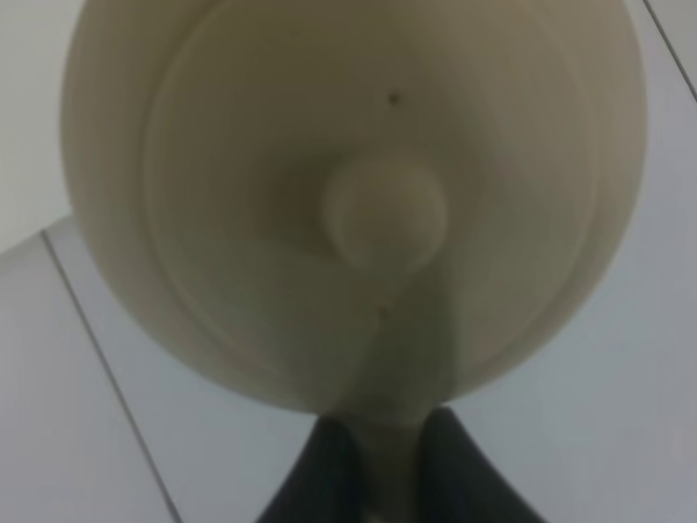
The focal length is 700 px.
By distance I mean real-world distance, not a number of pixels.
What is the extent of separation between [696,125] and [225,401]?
0.329 metres

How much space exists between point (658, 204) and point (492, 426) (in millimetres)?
167

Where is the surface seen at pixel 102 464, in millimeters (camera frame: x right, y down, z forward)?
(-153, 126, 444)

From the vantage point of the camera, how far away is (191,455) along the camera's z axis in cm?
44.1

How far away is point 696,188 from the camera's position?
1.385 ft

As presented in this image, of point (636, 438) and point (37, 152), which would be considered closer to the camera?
point (37, 152)

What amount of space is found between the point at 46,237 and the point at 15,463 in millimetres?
143

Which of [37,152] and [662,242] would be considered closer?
[37,152]

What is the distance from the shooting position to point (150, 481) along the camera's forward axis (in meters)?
0.442

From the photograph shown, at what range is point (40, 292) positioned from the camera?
45.4 cm

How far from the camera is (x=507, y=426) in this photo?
1.435 feet

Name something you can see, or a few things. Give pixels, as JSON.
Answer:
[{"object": "brown teapot", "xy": [349, 133]}]

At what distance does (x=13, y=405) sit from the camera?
45.0cm

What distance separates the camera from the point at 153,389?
446 millimetres

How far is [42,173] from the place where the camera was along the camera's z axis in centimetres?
35.7

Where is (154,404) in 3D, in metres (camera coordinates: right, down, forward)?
(-0.121, 0.089, 0.445)
